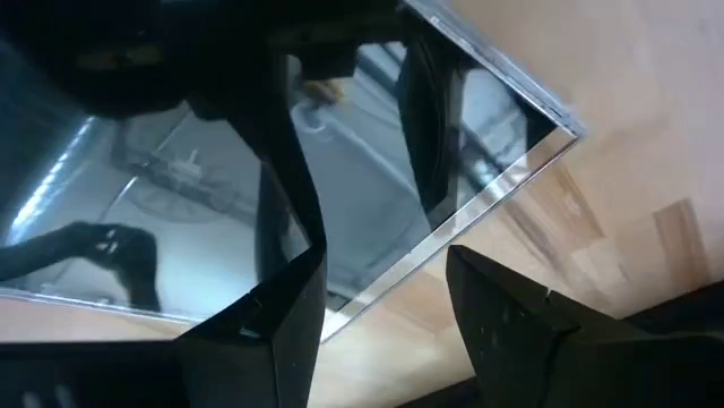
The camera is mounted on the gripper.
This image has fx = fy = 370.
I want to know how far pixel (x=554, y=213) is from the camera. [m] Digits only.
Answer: 0.141
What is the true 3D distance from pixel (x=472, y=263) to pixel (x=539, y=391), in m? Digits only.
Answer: 0.034
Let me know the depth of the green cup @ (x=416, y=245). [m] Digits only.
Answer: Not visible.
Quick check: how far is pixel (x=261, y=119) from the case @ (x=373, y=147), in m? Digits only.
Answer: 0.031
